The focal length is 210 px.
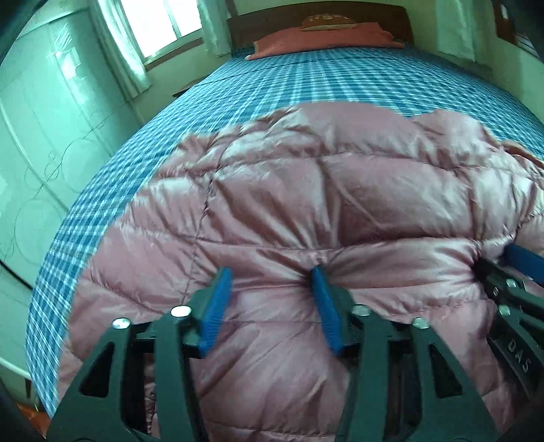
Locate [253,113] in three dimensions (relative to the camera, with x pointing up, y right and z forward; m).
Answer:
(0.183, -0.029, 0.317)

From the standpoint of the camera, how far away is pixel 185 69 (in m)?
1.521

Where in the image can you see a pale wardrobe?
[51, 119]

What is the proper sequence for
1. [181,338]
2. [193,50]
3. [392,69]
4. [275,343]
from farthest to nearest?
[193,50], [392,69], [275,343], [181,338]

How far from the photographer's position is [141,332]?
63mm

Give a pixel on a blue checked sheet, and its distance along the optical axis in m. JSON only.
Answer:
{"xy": [306, 78], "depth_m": 0.423}

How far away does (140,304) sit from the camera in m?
0.102

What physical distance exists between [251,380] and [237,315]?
1.40 inches

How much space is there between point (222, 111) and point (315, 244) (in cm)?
36.4

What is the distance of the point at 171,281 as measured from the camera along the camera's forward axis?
11.1 centimetres

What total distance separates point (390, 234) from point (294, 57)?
1.021 meters

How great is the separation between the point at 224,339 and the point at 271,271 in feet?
0.145

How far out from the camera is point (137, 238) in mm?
127

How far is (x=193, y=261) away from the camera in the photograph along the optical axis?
11.8cm

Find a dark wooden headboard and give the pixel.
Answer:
(272, 20)

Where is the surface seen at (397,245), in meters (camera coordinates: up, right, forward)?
(-0.012, 0.068, 0.099)

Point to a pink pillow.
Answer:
[323, 39]

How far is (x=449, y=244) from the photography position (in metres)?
0.090

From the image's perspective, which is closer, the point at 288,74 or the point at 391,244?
the point at 391,244

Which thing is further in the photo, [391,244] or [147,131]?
[147,131]

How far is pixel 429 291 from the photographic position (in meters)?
0.084

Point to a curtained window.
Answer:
[159, 24]
